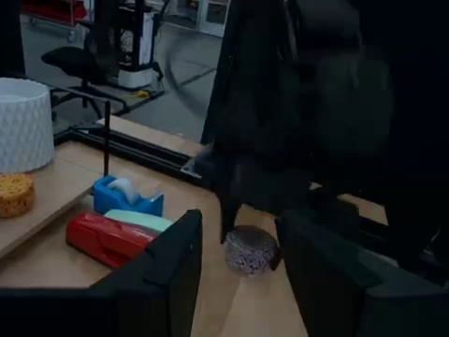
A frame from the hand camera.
Going 0.1 meters along the direction the fingers point: short of the red stapler still? Return a boolean. true
I'm trying to aim at the red stapler — tell me the sideways and up/down shift. Move 0.144 meters to the left and 0.166 meters down to align with the red stapler.
